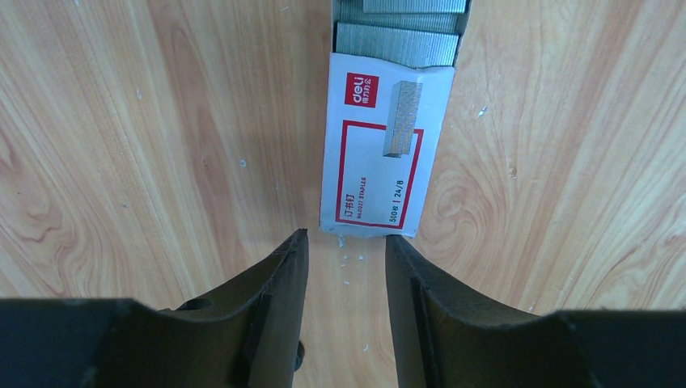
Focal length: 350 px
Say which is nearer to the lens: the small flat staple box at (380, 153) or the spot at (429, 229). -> The small flat staple box at (380, 153)
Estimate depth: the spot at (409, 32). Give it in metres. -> Around 0.101 m
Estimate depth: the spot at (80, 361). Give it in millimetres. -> Around 31 mm
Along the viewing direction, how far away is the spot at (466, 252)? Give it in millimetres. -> Around 155 mm
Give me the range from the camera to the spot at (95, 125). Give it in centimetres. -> Around 13.8 cm
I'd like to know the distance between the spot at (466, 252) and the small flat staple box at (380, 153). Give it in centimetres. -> Around 6.7 cm
